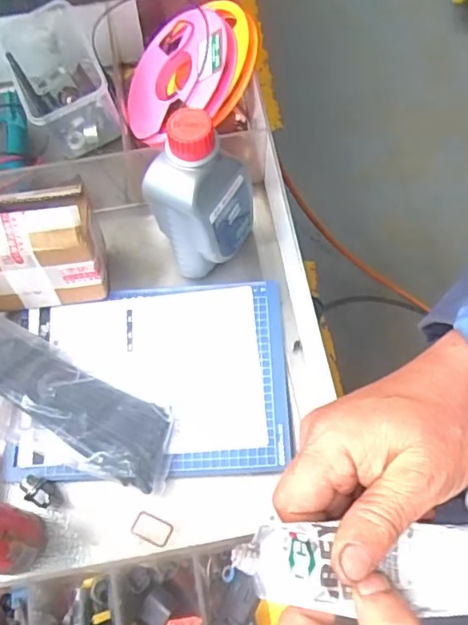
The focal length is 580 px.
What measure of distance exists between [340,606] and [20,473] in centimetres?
45.2

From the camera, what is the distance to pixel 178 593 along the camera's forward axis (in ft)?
1.742

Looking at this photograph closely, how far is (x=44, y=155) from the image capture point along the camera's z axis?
2.501ft

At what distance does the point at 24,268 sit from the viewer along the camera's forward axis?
0.621 m

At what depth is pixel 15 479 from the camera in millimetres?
610

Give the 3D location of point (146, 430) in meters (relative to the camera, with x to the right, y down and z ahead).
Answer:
(-0.092, 0.123, 0.600)

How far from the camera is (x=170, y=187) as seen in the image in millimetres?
548

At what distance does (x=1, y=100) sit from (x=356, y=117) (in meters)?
1.042

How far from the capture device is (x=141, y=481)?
0.580 m

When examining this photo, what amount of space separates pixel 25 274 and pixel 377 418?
47.2 cm

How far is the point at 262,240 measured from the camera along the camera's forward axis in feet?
2.366

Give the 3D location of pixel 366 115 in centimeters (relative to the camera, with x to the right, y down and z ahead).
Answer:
(35.0, -52.0, 156.7)

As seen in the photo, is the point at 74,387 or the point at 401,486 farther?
the point at 74,387

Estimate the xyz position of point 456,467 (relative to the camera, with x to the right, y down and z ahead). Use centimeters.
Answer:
(10.2, 7.1, 26.6)

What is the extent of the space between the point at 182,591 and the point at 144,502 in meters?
0.100

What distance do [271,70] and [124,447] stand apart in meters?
1.465

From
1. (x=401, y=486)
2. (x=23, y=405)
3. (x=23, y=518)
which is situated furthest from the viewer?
(x=23, y=405)

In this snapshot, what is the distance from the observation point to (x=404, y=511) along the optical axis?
0.259 meters

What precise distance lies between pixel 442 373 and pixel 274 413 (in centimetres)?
34.7

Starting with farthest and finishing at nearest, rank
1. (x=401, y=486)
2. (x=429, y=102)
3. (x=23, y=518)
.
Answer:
(x=429, y=102)
(x=23, y=518)
(x=401, y=486)

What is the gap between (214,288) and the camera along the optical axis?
0.693 meters

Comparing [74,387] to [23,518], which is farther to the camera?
[74,387]

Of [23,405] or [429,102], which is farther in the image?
[429,102]
